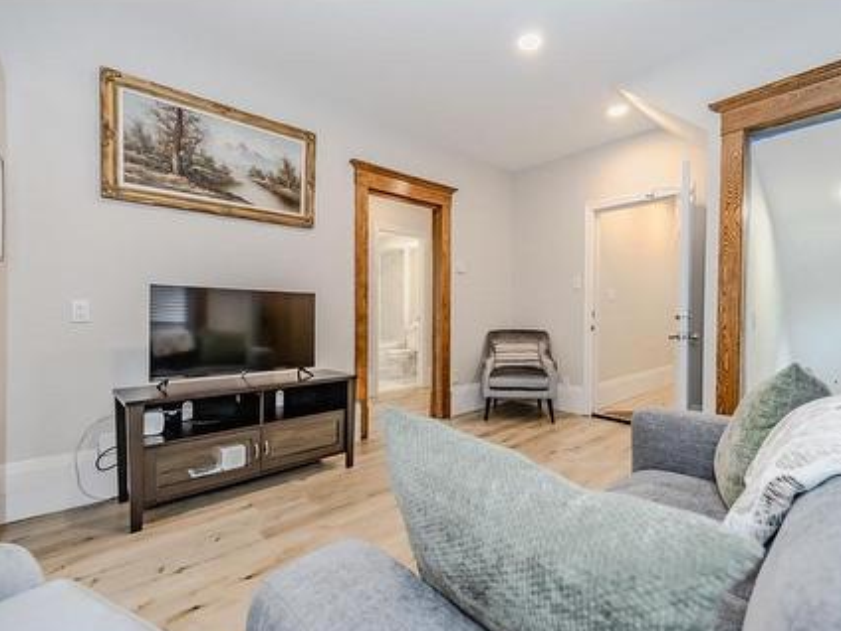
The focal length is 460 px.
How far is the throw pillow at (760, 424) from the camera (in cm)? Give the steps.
Endpoints: (820, 379), (718, 494)
True size ~ 38.3 cm
Size in pixels = sqrt((820 - 718)**2 + (494 - 379)**2) = 154 px
Depth = focal length * true size / size in pixels = 460 * 38.3 / 154 = 114.4 cm
